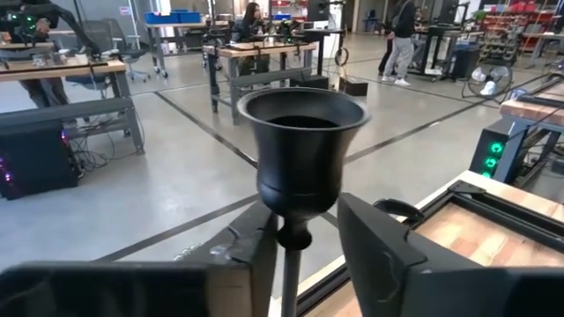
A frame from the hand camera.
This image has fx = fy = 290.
Prompt: What distance is the spot at (405,196) from the camera at? Measure in m. Just the number.
Response: 2.25

Prompt: Give the 3D distance separating the spot at (405,196) and the spot at (40,166). Measure in m. Just the number.
Response: 2.83

Prompt: How far away from the viewer does the spot at (38,84) sit? Measure in m. Just the number.
Response: 2.39

Prompt: How far is the spot at (381,108) from where the picture was taken? Measure in m. Just the number.
Response: 4.22

Prompt: Which of the spot at (360,269) and the spot at (523,148) is at the front, depth-wise?
Response: spot at (360,269)

Prompt: Say the depth of the spot at (168,120). Measure in m. Just the number.
Response: 3.69

Prompt: distance from camera to the spot at (40,166)? Measure in m. Just the number.
Response: 2.16

